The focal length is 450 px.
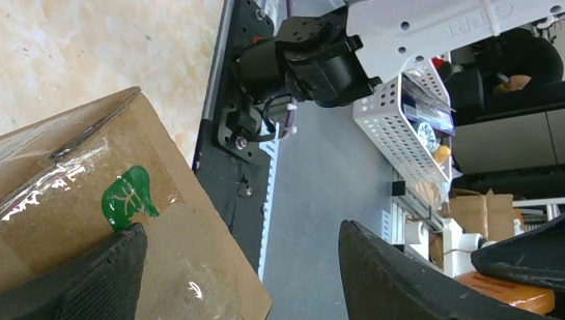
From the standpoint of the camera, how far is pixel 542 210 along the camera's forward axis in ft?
10.958

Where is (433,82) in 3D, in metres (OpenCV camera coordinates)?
(0.291, -0.150, 0.904)

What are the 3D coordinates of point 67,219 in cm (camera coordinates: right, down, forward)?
(-6.0, 1.6, 11.9)

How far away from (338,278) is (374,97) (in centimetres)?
29.6

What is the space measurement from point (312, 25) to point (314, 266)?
1.027 ft

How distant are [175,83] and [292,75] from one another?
114 mm

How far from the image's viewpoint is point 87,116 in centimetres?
14.2

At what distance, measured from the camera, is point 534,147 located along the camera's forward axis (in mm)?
4348

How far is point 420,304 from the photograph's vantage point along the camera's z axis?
0.085 m

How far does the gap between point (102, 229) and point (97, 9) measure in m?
0.292

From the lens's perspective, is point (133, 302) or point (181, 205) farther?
point (181, 205)

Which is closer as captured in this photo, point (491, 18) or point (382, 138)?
point (491, 18)

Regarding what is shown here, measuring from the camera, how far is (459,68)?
14.102 ft

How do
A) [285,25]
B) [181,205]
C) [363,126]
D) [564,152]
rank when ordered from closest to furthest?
[181,205] → [285,25] → [363,126] → [564,152]

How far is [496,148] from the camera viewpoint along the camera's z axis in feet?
14.581

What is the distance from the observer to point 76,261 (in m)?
0.103

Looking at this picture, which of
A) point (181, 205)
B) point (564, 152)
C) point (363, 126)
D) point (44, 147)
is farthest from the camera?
point (564, 152)

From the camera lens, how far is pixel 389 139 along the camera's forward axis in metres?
0.796

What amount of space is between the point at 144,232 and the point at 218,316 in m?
0.053

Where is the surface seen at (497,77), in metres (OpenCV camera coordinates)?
(1.936, -0.750, 4.274)

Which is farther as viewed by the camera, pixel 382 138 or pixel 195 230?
pixel 382 138

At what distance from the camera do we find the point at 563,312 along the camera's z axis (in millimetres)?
174

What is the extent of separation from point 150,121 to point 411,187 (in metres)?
0.804
